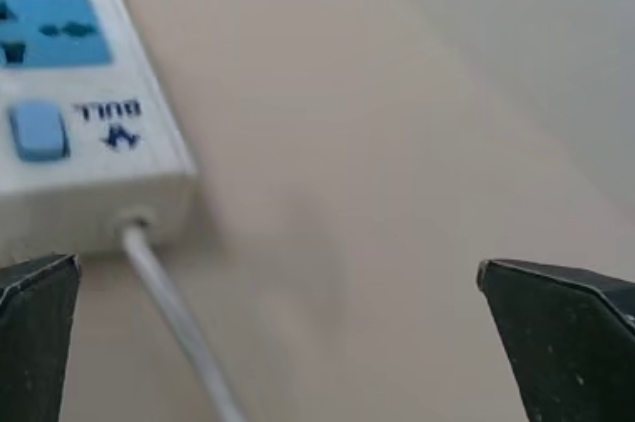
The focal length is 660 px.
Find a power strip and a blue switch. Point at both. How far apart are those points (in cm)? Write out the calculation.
Power strip: at (74, 148), depth ≈ 18.6 cm
Blue switch: at (36, 123), depth ≈ 18.2 cm
Gap across the image ≈ 1.2 cm
Depth gap = 18.6 − 18.2 = 0.4 cm
Total distance = √(gap across the image² + depth gap²) = √(1.2² + 0.4²) = 1.3 cm
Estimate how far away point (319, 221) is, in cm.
24.4
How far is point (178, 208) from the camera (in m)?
0.204
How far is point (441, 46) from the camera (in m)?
0.340
